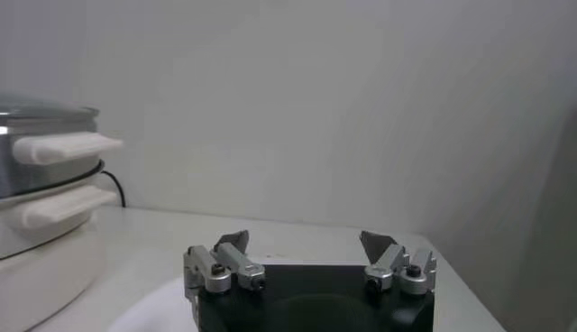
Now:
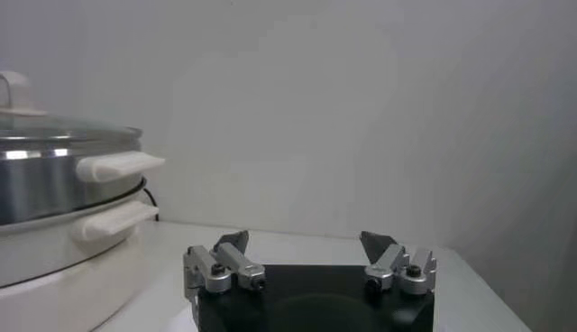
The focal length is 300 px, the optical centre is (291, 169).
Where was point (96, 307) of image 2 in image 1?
[44, 298]
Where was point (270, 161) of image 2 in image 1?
[242, 146]
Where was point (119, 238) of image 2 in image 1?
[72, 225]
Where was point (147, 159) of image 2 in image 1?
[101, 140]
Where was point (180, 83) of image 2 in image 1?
[147, 61]
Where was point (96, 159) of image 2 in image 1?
[37, 139]
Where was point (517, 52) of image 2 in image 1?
[491, 41]
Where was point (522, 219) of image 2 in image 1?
[489, 207]
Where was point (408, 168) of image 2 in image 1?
[382, 155]
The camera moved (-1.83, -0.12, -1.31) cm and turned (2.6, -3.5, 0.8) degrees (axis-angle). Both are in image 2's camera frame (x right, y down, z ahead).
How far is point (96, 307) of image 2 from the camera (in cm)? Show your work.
Match in image 1: (44, 298)
Lens distortion: small
Corrected for the turn = (44, 298) rotated by (-2.6, 3.5, -0.8) degrees = (71, 311)
Shift in x = 71 - 96 = -25 px
Pixels from centre = 71 - 291 = -220 px
Depth = (focal length * move right - pixels from centre * move ahead) / shift = (300 * (-1.83) - (-220) * (-1.31)) / (-25) = (-549 - 288.2) / (-25) = -837.2 / (-25) = 33.5 cm
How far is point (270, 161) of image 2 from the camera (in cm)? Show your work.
Match in image 1: (242, 146)
Lens distortion: small
Corrected for the turn = (242, 146) rotated by (-2.6, 3.5, -0.8) degrees = (261, 160)
Shift in x = 261 - 270 = -9 px, too small to triangulate
Estimated depth ≈ 61.8 cm
